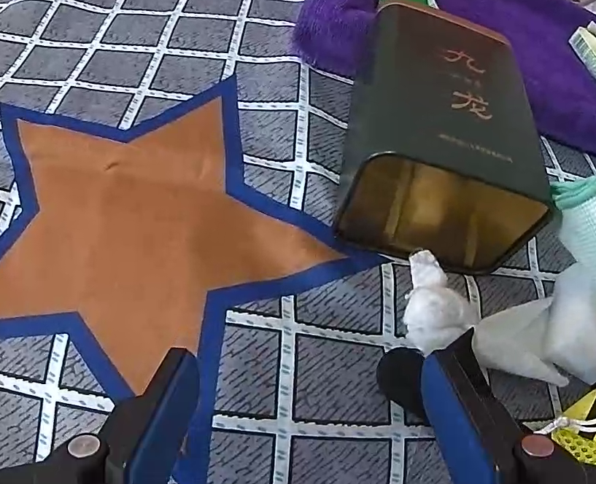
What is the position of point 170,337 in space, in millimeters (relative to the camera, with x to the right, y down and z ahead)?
(-47, 35, 158)

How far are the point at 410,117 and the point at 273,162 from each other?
0.074 meters

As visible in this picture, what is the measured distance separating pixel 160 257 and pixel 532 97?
0.762 ft

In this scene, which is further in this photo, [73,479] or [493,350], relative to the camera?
[493,350]

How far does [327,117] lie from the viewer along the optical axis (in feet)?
0.745

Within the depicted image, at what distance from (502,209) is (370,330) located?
71mm

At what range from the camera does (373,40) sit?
0.194 metres

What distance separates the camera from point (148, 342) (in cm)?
15.5

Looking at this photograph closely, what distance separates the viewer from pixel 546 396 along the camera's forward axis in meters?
0.175

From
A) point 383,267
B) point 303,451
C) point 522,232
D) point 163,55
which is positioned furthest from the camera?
point 163,55

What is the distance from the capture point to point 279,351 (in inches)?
6.43

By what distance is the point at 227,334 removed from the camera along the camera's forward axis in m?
0.162

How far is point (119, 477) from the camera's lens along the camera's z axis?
67mm

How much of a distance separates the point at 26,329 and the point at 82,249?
0.040 m

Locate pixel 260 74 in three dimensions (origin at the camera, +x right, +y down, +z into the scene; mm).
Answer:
(-21, -92, 236)

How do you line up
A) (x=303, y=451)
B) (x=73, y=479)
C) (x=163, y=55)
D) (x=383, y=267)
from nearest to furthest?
(x=73, y=479), (x=303, y=451), (x=383, y=267), (x=163, y=55)

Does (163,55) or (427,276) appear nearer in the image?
(427,276)

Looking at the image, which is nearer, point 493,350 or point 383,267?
point 493,350

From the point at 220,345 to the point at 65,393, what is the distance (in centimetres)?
6.1

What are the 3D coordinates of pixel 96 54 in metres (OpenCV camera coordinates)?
(-0.116, -0.108, 0.224)

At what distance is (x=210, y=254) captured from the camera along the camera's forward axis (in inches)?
7.01

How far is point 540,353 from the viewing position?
174 mm

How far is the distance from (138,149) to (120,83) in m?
0.050
